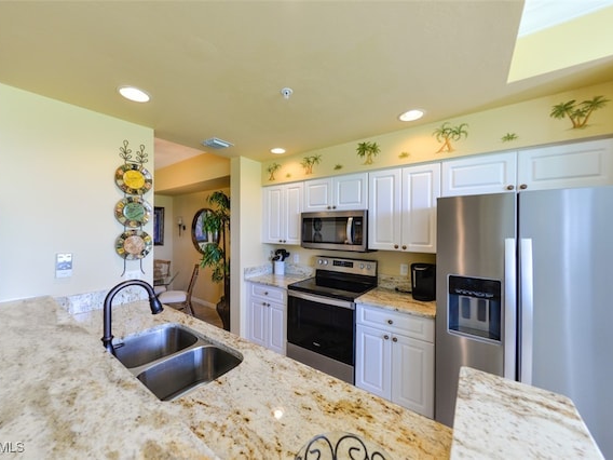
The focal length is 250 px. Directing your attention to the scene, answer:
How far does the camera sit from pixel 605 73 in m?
1.52

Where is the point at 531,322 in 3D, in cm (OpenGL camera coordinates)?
(127, -52, -149)

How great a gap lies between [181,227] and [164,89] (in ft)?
13.7

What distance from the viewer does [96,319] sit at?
161cm

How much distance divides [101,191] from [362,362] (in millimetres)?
2522

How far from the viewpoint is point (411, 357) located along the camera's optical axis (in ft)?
6.45

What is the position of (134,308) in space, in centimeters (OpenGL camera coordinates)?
(-130, -59, -181)

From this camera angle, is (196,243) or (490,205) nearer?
(490,205)

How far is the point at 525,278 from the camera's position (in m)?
1.50

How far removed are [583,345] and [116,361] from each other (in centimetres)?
218

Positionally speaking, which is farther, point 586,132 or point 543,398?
point 586,132

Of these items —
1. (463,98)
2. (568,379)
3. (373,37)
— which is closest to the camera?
(373,37)

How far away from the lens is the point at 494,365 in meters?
1.60

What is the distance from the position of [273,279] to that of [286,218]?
29.8 inches

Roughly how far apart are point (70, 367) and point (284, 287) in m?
2.00

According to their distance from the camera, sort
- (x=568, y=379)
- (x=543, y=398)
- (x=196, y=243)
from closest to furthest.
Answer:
(x=543, y=398), (x=568, y=379), (x=196, y=243)

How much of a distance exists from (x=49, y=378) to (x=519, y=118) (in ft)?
9.14

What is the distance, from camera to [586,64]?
1438 millimetres

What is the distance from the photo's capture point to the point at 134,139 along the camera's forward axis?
6.66 feet

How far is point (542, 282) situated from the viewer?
148 centimetres

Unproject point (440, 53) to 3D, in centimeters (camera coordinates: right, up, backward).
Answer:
(67, 88, -130)

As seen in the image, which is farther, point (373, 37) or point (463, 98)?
point (463, 98)

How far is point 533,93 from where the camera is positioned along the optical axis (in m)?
1.72
